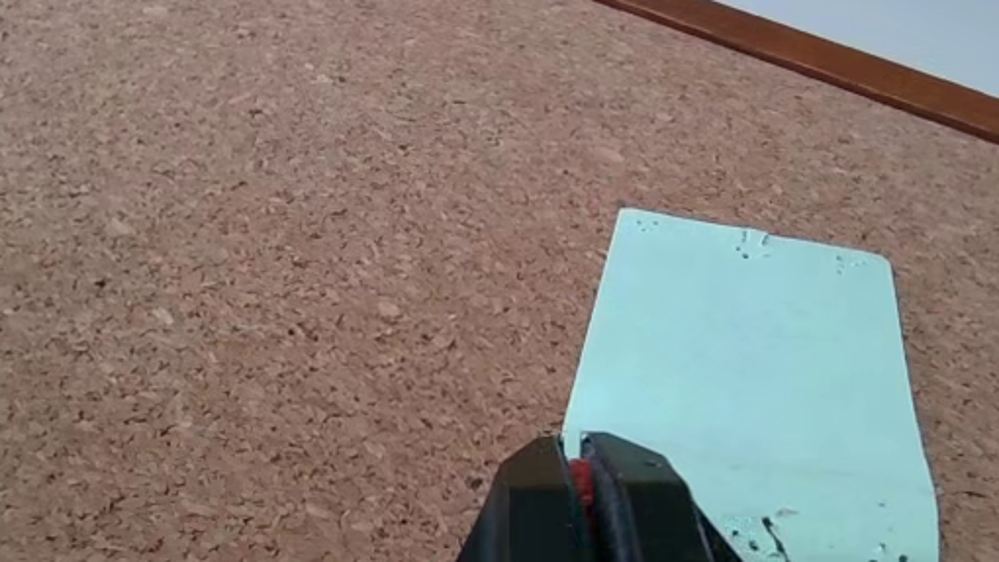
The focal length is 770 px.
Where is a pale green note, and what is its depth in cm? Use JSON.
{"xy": [747, 357], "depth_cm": 12.4}
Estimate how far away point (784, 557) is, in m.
0.101
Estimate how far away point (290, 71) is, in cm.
17.3
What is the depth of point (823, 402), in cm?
11.9
